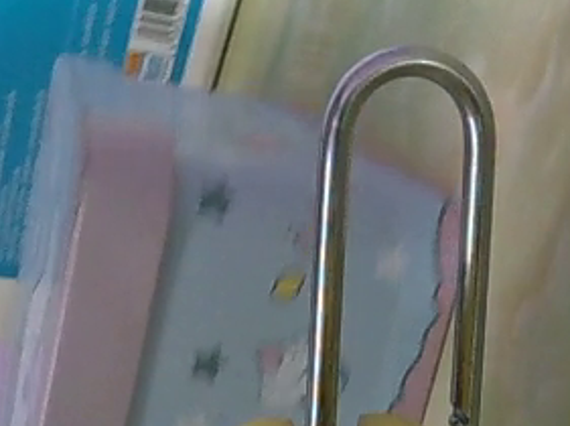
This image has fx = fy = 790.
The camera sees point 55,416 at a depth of 13.7 cm.
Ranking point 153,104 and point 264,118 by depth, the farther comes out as point 264,118.
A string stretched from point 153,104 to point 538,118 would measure 8.4 cm.
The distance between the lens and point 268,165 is 14.8 cm.
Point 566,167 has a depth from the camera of 12.9 cm.
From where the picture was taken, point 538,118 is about 13.8 cm away.
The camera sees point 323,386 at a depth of 9.2 cm.
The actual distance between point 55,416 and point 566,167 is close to 9.5 cm.
